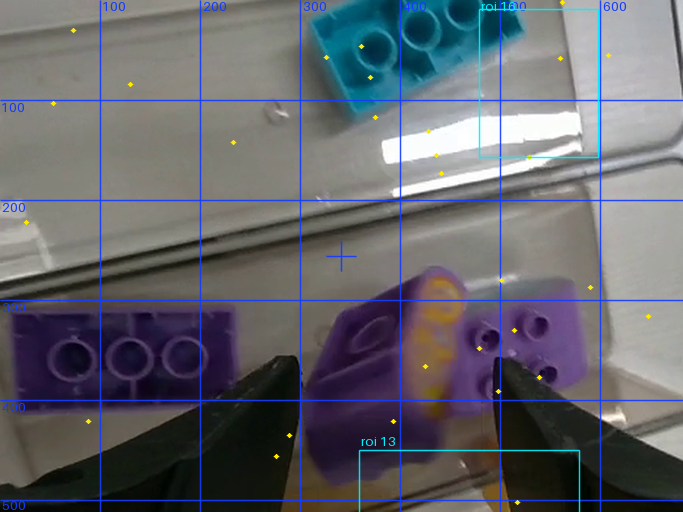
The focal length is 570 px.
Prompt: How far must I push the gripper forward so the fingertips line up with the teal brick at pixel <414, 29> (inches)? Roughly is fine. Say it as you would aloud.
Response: four inches

